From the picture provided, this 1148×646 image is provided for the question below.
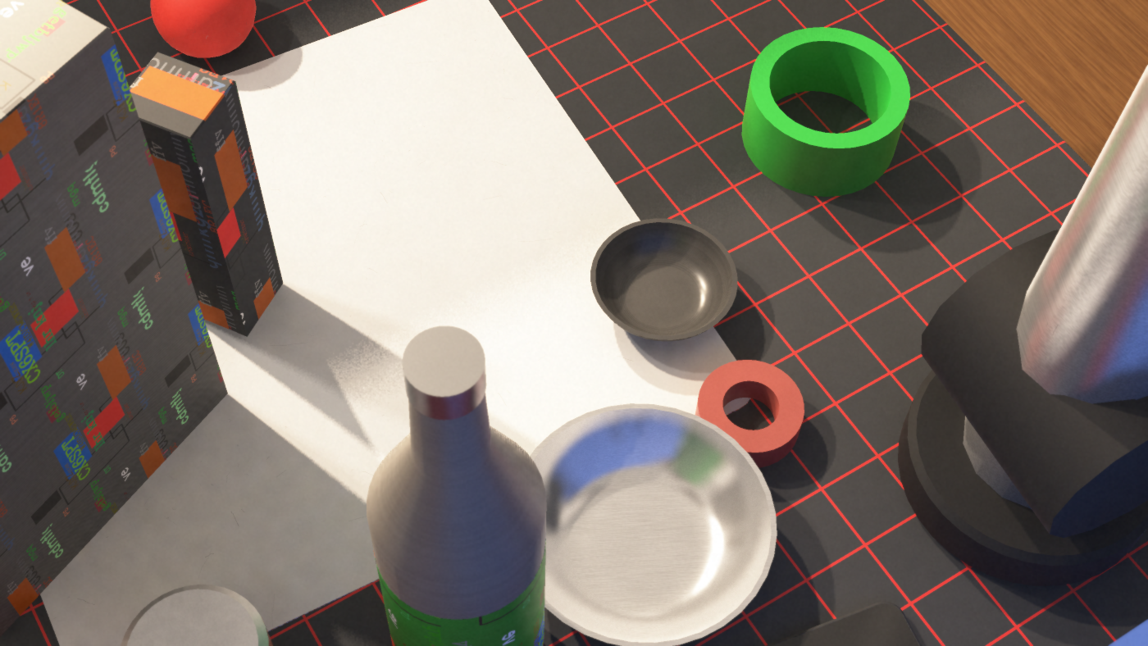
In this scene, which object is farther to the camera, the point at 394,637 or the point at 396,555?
the point at 394,637

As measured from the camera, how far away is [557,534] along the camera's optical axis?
0.849 meters

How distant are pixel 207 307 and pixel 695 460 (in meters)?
0.296

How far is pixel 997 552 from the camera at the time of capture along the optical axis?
82.5 centimetres

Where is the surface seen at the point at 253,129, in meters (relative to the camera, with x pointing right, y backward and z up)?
(-0.206, -1.006, 0.124)

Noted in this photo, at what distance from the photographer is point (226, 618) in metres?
0.699

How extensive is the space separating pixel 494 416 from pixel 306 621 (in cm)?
15.8

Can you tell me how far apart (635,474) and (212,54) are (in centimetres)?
40.1

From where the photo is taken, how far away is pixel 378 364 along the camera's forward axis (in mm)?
913

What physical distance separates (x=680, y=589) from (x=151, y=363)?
30.2 centimetres

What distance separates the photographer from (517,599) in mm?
679

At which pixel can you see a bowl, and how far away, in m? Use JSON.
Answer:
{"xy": [652, 525], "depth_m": 0.857}

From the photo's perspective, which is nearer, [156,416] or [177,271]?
[177,271]

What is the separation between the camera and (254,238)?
880mm

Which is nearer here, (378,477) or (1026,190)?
(378,477)

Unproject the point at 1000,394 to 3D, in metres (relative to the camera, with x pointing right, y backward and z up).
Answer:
(0.211, -0.773, -0.035)

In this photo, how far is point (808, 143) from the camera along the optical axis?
950mm

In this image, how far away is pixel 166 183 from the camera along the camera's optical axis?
81.4cm
